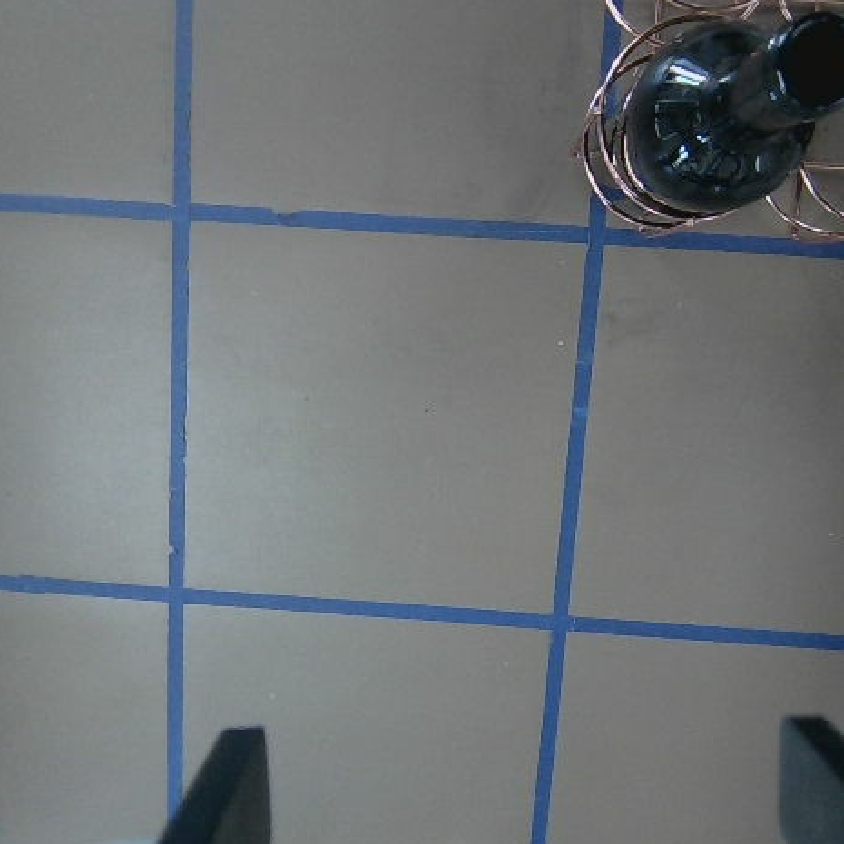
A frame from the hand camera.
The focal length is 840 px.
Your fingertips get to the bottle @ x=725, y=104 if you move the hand 78 mm right, 156 mm up and 136 mm forward.
